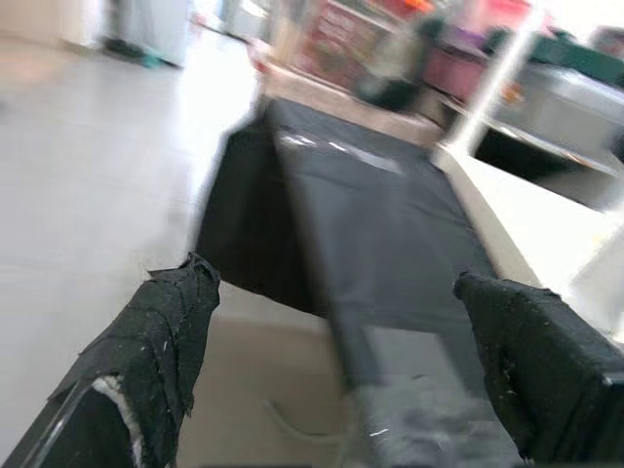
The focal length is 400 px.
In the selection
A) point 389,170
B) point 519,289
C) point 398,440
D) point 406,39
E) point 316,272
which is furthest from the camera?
point 406,39

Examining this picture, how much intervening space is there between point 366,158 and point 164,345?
53.0 cm

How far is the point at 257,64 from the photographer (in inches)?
39.98

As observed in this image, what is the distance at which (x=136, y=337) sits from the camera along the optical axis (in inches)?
2.56

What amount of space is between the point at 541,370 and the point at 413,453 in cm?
14.1

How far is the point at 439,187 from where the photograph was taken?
588mm

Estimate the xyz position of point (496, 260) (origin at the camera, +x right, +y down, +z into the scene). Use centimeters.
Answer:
(20.2, 2.7, 43.7)

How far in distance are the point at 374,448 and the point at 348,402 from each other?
1.26 inches

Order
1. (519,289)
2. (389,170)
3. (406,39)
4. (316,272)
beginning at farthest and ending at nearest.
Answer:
1. (406,39)
2. (389,170)
3. (316,272)
4. (519,289)

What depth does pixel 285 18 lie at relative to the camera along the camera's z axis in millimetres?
1030

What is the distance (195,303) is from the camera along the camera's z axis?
8.5 centimetres

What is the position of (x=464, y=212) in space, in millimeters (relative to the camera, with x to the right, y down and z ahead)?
(204, -34, 537)

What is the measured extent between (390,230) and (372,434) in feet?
0.758

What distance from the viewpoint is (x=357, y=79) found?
106.9 centimetres

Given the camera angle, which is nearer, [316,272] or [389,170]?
[316,272]

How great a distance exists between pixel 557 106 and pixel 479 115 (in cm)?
27.7

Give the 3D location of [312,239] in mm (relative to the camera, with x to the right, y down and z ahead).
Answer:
(-3, 2, 335)

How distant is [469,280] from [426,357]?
165mm

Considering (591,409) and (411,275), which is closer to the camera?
(591,409)

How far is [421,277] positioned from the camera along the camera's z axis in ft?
1.092

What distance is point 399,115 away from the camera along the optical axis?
3.736ft

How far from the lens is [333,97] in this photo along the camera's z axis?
106.5cm

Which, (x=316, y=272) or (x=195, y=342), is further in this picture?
(x=316, y=272)
